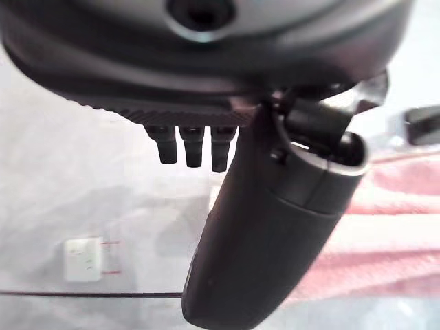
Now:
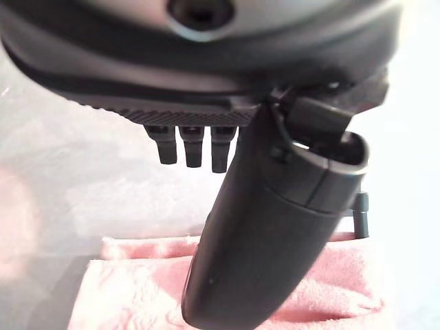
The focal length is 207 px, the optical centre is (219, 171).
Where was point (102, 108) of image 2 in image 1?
on the gripper
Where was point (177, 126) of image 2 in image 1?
on the gripper
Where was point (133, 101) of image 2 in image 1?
on the gripper
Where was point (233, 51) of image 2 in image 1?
on the gripper
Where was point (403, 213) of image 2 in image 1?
hidden
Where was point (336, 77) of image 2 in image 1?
on the gripper
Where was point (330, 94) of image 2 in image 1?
on the gripper
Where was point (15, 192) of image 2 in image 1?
out of view
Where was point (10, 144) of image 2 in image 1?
out of view
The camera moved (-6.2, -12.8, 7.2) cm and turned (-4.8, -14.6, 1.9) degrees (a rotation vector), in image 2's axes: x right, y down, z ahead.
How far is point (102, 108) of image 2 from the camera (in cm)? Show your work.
Match in image 1: it moves with the camera, so can't triangulate
Estimated depth ≈ 4.8 cm
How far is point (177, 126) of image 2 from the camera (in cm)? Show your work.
Match in image 1: it moves with the camera, so can't triangulate
Estimated depth ≈ 5.6 cm
